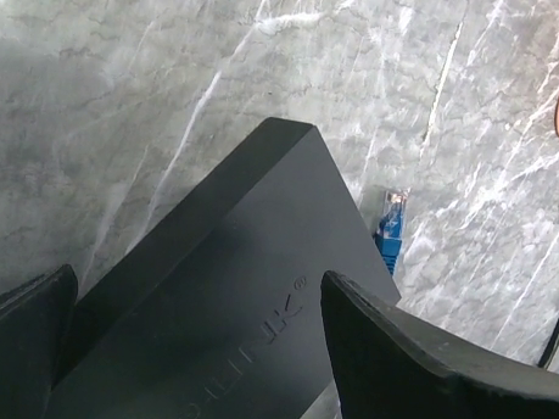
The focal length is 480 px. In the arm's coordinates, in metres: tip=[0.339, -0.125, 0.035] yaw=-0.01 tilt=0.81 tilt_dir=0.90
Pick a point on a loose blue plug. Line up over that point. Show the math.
Loose blue plug: pixel (389, 225)
Where the gripper would land: (193, 279)
Error right in the picture ≈ 0.110 m
Error up in the picture ≈ -0.003 m
Picture right, in the arm's axes = (cos(yaw), sin(yaw)) = (cos(-0.01), sin(-0.01)) = (1.000, -0.010)
Picture up, in the arm's axes = (-sin(yaw), cos(yaw)) = (0.010, 1.000)
Move = error right × picture right + error up × picture up = 0.110 × (1.000, -0.010) + (-0.003) × (0.010, 1.000) = (0.110, -0.004) m
Goal = tip + move = (0.339, -0.125) + (0.110, -0.004) = (0.449, -0.129) m
Length of the move = √(0.110² + (-0.004)²) = 0.110 m
Already lined up (within 0.02 m)? 0.110 ≥ 0.02, so no
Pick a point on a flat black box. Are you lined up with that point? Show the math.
Flat black box: pixel (214, 342)
Where the gripper would land: (193, 279)
Error right in the picture ≈ 0.007 m
Error up in the picture ≈ -0.025 m
Picture right, in the arm's axes = (cos(yaw), sin(yaw)) = (cos(-0.01), sin(-0.01)) = (1.000, -0.010)
Picture up, in the arm's axes = (-sin(yaw), cos(yaw)) = (0.010, 1.000)
Move = error right × picture right + error up × picture up = 0.007 × (1.000, -0.010) + (-0.025) × (0.010, 1.000) = (0.007, -0.025) m
Goal = tip + move = (0.339, -0.125) + (0.007, -0.025) = (0.346, -0.150) m
Length of the move = √(0.007² + (-0.025)²) = 0.026 m
Lined up (within 0.02 m)? 0.026 ≥ 0.02, so no
